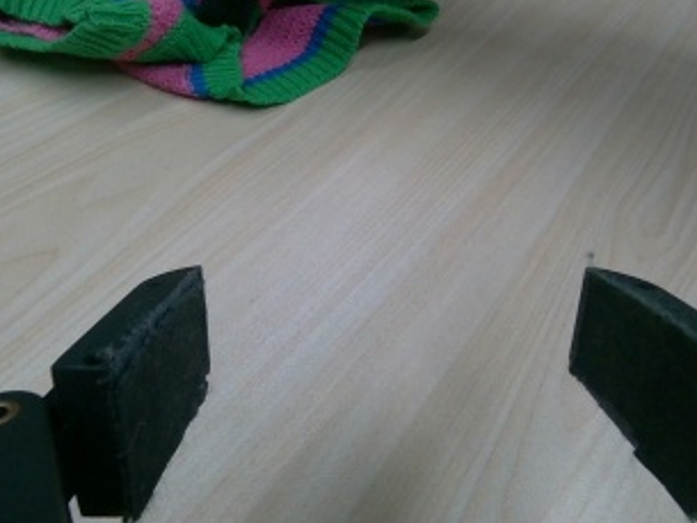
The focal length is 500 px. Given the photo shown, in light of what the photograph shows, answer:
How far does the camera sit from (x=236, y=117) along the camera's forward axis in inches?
8.74

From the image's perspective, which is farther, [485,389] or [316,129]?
[316,129]

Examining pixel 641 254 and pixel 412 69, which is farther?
pixel 412 69

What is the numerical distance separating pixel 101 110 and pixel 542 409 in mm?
213

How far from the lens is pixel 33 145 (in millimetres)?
202

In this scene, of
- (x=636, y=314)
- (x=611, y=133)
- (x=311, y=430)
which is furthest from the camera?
(x=611, y=133)

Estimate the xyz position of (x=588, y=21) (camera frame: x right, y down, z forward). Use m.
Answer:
(0.144, -0.144, 0.296)

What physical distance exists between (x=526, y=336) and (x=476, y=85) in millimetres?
141

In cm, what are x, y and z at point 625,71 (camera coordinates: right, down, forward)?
(14.9, -10.2, 26.7)

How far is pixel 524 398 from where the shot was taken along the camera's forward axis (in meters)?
0.15

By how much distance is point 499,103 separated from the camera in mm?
242

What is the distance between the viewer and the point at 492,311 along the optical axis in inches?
6.74

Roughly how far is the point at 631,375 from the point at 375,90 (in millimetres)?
193

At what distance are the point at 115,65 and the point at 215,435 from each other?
7.37 inches

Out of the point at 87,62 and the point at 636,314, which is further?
the point at 87,62

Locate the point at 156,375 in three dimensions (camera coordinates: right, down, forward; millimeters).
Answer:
(-28, 17, 72)

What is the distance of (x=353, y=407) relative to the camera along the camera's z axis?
14.8cm

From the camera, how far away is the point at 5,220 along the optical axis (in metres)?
0.18

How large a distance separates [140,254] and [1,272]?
0.04 metres

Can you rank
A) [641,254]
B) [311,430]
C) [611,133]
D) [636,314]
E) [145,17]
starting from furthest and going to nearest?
[611,133]
[145,17]
[641,254]
[311,430]
[636,314]

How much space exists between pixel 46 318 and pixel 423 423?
12.3 centimetres

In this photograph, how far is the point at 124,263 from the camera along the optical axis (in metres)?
0.17

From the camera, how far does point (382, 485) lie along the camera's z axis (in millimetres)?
135
